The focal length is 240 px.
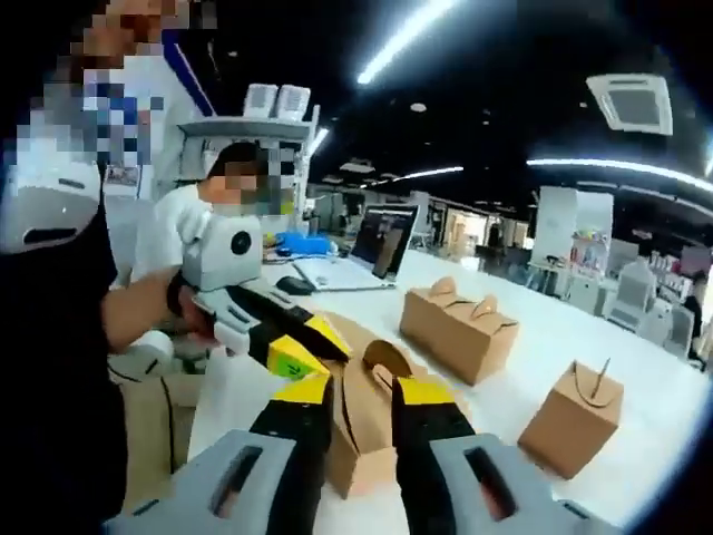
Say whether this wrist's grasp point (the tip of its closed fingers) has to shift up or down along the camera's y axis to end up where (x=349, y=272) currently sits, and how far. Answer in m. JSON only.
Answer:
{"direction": "up", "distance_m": 0.045}

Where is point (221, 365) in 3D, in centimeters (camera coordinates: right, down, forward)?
(-18.7, 12.7, 25.3)

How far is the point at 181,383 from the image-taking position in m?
0.285

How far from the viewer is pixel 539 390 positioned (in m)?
0.247

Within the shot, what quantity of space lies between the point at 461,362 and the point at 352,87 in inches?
129.59

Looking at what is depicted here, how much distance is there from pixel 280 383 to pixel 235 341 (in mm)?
124

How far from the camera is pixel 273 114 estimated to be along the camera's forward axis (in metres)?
1.888

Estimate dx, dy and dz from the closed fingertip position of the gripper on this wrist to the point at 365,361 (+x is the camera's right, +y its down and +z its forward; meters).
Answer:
(-0.008, 0.020, 0.054)

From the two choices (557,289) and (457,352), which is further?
(557,289)

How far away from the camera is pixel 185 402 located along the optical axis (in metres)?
0.247

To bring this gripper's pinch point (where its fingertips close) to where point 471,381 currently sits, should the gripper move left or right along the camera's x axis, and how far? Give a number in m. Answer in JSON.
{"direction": "right", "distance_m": 0.142}

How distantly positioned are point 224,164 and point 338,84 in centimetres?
264.7

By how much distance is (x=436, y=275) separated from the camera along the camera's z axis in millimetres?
973

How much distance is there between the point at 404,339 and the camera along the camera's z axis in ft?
1.324

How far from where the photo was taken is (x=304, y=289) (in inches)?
21.94

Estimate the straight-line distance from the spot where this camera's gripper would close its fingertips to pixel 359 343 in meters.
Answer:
0.082

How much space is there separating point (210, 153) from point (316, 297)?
2.104 meters

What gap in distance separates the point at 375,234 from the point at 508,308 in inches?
20.61

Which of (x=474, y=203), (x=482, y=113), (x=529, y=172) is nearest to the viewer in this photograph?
(x=482, y=113)

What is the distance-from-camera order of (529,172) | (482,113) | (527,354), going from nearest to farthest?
(527,354)
(482,113)
(529,172)

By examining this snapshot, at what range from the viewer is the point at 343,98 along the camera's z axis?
272.8cm

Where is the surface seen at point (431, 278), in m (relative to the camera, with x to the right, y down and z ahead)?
(0.277, 0.035, 0.907)

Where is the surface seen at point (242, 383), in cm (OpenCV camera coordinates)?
(-14.4, 13.8, 23.2)

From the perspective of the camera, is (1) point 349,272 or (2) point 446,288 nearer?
(2) point 446,288

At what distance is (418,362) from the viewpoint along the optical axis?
33.1cm

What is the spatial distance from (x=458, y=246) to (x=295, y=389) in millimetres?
5506

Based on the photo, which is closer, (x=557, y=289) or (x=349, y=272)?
(x=349, y=272)
